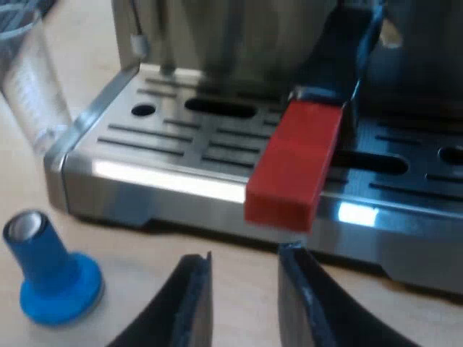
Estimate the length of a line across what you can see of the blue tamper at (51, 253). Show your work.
Physical size ≈ 7.2 cm
Edge pixels: (41, 211), (69, 322)
Apparent size = √((69 - 41)² + (322 - 211)²) = 114 px
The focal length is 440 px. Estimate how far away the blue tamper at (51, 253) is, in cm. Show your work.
Distance = focal length · physical size / apparent size = 440 · 7.2 / 114 = 27.8 cm
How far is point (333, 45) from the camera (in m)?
0.18
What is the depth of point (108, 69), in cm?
49.9
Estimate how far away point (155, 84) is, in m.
0.36
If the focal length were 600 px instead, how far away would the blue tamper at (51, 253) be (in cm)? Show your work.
Distance = focal length · physical size / apparent size = 600 · 7.2 / 114 = 37.9 cm
